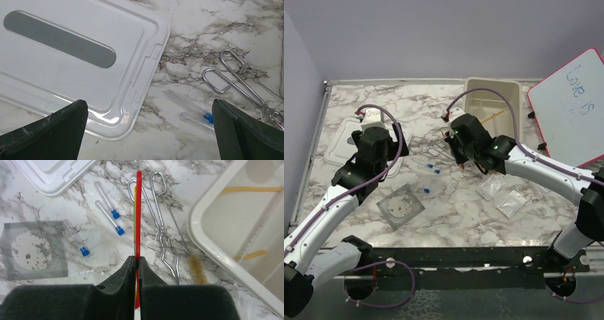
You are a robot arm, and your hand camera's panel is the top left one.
Operator: For alignment with the white plastic lid at pixel (0,58), would you move the gripper left or right? Use a full sentence.
Robot: From the hand's current position, the white plastic lid at pixel (0,58) is to the left.
Operator: Along the approach direction, how far is the white plastic lid at pixel (0,58) past the fingertips? [inches] Use a full sentence.
Robot: The approach depth from the fingertips to the white plastic lid at pixel (0,58) is about 5.6 inches.
